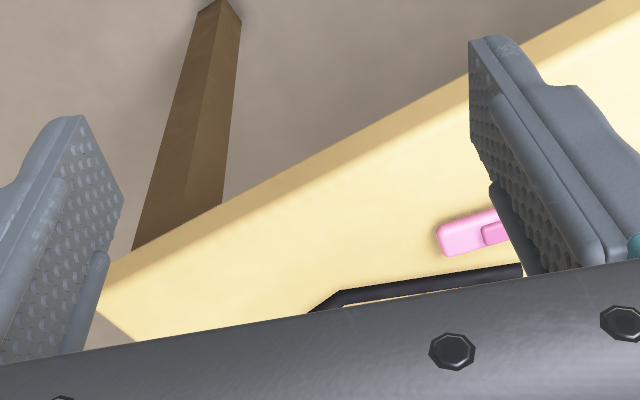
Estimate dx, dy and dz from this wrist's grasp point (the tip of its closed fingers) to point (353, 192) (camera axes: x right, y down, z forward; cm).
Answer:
(3.6, 1.3, 31.5)

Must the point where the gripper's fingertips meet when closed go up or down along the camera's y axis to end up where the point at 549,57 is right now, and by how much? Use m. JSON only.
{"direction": "up", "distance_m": 0.081}

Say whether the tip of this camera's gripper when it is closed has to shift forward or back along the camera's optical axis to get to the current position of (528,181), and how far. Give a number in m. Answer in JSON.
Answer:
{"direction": "back", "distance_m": 0.042}

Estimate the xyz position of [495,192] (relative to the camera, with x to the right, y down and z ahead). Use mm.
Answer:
(39, -2, 131)

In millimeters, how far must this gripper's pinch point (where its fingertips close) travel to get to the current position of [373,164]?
305

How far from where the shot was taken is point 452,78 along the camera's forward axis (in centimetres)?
124.3

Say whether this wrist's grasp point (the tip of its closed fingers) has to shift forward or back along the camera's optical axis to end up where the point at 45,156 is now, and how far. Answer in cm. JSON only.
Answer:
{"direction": "back", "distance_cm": 2.1}

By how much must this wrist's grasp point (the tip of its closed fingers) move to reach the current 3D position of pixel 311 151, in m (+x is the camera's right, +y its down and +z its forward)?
(-0.010, -0.090, 1.180)

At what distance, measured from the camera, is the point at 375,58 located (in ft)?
3.952

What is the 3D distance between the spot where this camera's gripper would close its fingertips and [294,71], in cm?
108.7

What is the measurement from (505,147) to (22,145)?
1343 mm

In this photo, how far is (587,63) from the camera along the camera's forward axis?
16.18 inches

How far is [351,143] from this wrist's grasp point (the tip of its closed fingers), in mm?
325

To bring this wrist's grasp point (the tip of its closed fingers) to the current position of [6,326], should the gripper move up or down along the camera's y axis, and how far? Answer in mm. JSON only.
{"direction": "down", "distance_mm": 40}

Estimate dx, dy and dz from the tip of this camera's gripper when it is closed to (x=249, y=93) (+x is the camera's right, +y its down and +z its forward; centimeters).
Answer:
(-13.8, -20.4, 108.2)

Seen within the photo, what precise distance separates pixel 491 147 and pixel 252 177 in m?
1.248

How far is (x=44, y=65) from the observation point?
1169mm

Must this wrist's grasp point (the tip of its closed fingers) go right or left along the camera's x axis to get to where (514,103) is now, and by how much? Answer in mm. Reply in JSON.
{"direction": "right", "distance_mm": 47}

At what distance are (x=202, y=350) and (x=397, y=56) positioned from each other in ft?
3.910

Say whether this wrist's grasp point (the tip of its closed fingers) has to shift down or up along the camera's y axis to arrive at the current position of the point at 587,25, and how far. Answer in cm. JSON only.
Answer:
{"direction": "up", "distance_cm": 10.4}
